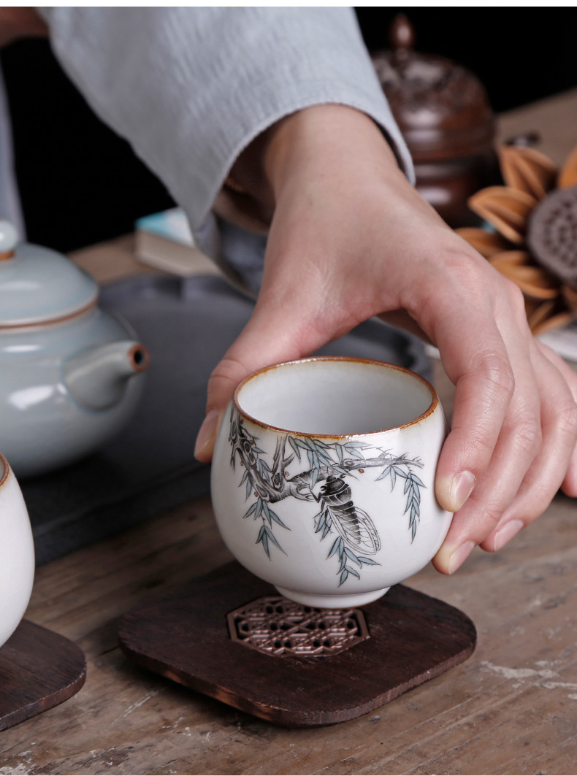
**Tell me the distance from the viewpoint to the wooden jar at (x=440, y=123).
a. 40.9 centimeters
b. 73.4 centimeters
c. 131.9 centimeters**
b

**Using depth, how far is the wooden jar at (x=440, y=123) from the wooden coaster at (x=283, y=671)?
a. 39.2 centimeters
b. 83.3 centimeters
c. 57.1 centimeters
d. 121.5 centimeters**
a

**85 centimeters: is the wooden coaster at (x=283, y=671) farther than that from the camera?
a. Yes
b. No**
b

